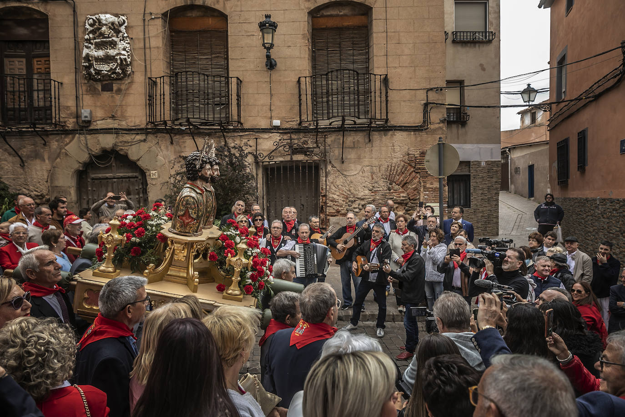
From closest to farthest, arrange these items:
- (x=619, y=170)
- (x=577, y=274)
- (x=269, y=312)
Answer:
(x=269, y=312), (x=577, y=274), (x=619, y=170)

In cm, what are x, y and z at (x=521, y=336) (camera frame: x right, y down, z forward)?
(155, 95, 336)

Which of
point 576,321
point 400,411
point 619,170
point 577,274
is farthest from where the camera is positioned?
point 619,170

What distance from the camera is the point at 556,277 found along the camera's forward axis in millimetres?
6180

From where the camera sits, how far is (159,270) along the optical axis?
17.5 feet

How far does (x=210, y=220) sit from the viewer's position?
563 centimetres

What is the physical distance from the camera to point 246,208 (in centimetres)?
1224

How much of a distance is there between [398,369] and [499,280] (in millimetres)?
3604

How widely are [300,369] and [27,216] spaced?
7.10m

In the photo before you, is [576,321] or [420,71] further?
[420,71]

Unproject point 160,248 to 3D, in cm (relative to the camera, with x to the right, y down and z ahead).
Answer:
(-189, 50, 562)

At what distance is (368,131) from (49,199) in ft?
30.6

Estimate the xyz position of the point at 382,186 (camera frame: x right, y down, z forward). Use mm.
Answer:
(2017, -637, 13008)

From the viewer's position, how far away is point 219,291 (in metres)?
5.27

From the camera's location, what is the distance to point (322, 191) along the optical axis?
13.1 meters

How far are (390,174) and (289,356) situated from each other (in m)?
10.2

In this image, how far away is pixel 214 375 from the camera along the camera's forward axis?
7.04ft

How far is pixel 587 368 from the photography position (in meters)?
3.67

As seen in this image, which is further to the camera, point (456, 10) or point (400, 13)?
point (456, 10)

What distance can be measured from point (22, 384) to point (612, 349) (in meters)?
3.11

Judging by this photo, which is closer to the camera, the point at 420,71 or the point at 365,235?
the point at 365,235

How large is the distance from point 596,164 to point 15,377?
1470 centimetres

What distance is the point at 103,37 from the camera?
12.6 meters
